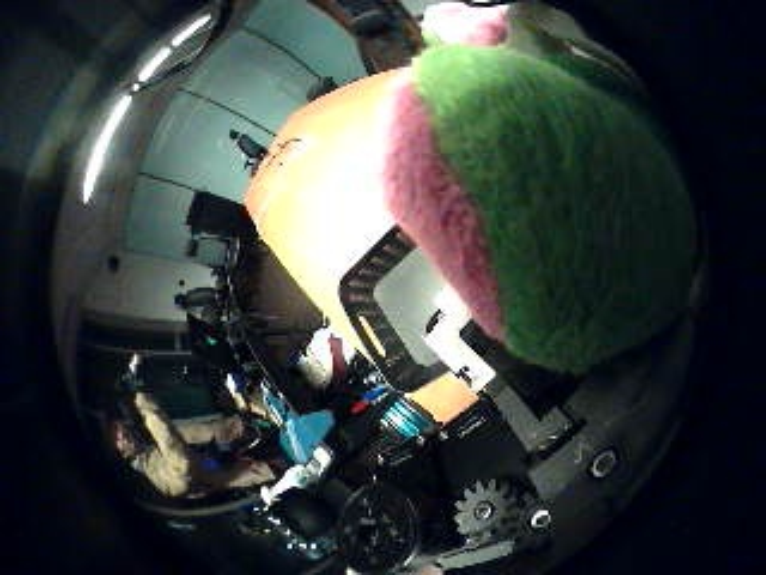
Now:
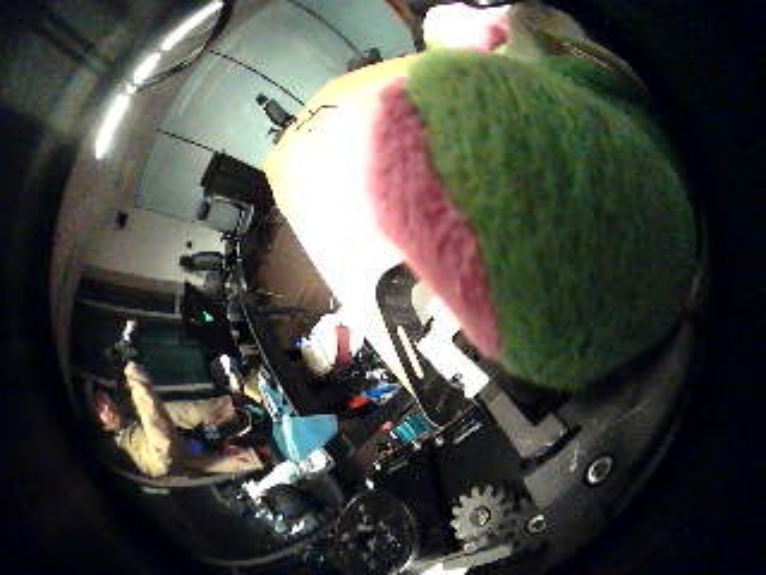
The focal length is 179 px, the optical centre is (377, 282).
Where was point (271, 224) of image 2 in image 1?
[257, 253]
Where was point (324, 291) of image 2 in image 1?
[313, 310]
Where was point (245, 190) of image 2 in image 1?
[228, 225]
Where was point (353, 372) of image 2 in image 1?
[350, 380]
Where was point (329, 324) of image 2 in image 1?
[322, 338]
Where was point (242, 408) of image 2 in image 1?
[251, 423]
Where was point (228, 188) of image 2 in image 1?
[212, 224]
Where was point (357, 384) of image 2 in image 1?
[356, 390]
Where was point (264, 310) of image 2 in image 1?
[261, 332]
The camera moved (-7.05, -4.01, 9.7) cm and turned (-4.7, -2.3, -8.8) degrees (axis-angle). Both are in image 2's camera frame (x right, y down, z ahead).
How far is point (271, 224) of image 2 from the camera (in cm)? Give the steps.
In image 1: (257, 253)
Lens distortion: too large to triangulate
Depth by eye ≈ 285.1 cm
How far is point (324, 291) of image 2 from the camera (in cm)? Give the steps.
In image 1: (313, 310)
Lens distortion: small
With the camera's turn undone = (313, 310) rotated by (4.7, 2.3, 8.8) degrees = (319, 286)
Shift in x = 319 - 324 = -5 px, too small to triangulate
Depth by eye ≈ 182.6 cm
